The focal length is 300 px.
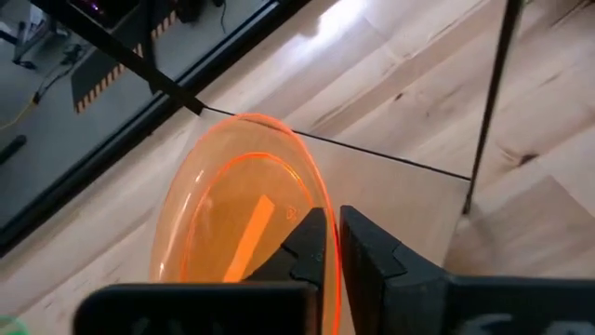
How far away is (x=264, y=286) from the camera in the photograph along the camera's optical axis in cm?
3.5

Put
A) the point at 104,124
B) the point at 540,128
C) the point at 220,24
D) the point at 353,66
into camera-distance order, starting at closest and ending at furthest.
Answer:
the point at 540,128
the point at 353,66
the point at 220,24
the point at 104,124

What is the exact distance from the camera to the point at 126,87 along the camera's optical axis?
2.206m

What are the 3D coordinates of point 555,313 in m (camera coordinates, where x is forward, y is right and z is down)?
(0.035, 0.030, 0.017)

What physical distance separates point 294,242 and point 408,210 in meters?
0.095

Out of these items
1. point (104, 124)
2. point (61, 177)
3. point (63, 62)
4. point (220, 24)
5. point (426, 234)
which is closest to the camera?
point (426, 234)

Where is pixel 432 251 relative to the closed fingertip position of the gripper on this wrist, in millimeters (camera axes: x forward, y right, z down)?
(33, 50, 21)

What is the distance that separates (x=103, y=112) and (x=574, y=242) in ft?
8.836

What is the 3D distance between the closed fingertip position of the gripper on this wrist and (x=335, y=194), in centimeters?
6.2

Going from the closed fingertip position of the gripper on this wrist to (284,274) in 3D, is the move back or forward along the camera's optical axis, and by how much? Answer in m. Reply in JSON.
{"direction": "back", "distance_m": 0.049}

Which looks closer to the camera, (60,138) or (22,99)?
(60,138)

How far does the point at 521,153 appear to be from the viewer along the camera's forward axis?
17.8 cm

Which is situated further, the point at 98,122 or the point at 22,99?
the point at 22,99

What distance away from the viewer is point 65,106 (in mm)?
2536

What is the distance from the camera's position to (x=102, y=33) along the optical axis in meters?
0.174

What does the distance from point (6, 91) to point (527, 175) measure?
4.514 m

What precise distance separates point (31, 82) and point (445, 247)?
4.087 m

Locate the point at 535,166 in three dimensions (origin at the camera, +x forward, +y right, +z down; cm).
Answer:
(17.3, 13.4, -0.1)

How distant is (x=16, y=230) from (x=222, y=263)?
0.372 metres

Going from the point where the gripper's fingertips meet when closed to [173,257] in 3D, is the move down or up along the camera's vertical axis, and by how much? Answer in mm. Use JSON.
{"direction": "down", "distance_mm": 41}

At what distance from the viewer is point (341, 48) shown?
0.259 m

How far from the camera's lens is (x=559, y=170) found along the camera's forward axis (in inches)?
6.59

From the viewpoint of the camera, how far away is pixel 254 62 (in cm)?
30.2

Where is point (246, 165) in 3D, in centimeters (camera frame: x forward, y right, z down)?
(18.7, -3.5, -0.2)

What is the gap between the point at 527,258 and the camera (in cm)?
16.1

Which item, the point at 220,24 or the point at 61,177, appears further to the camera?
the point at 220,24

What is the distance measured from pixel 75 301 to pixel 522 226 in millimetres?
398
